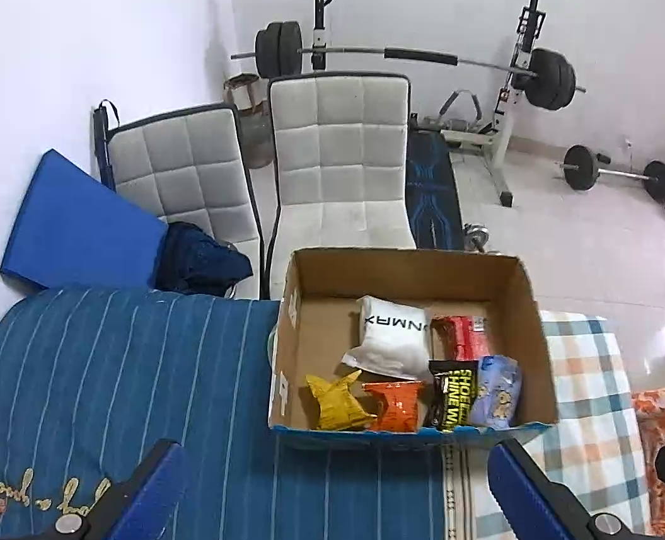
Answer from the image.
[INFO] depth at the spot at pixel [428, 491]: 381 mm
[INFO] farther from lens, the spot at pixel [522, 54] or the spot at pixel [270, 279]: The spot at pixel [522, 54]
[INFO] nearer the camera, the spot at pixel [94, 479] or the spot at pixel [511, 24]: The spot at pixel [94, 479]
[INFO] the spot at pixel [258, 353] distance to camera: 506 mm
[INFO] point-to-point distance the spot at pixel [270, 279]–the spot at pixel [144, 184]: 413 mm
